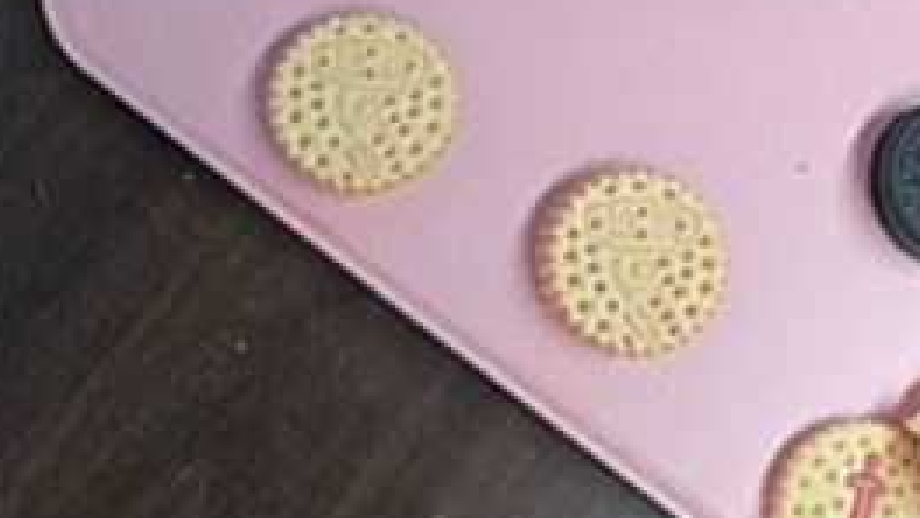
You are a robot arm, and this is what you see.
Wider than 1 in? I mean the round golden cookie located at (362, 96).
yes
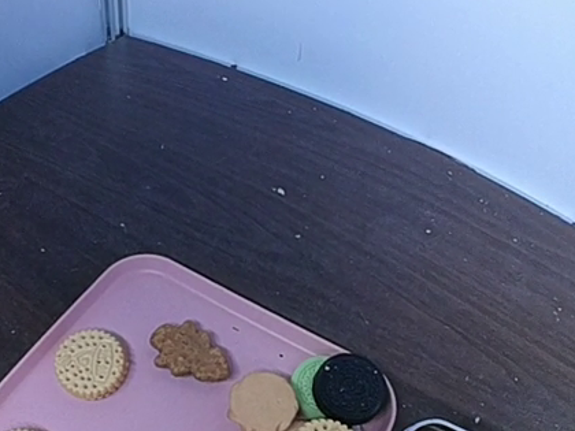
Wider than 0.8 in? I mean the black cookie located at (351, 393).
yes
